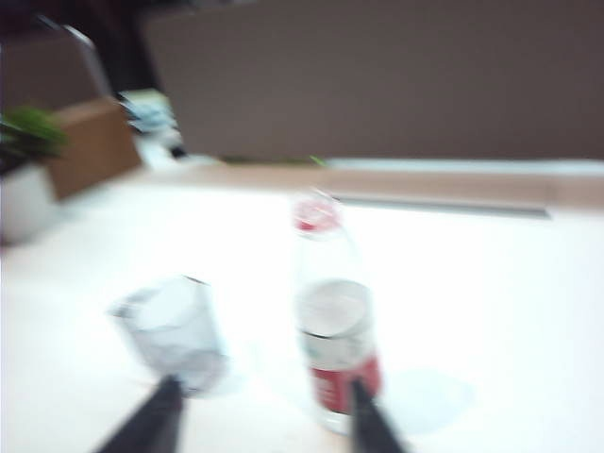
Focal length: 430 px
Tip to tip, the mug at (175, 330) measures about 12.2 cm.
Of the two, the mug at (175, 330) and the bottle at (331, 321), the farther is the mug.
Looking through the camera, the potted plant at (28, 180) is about 84.2 cm away.
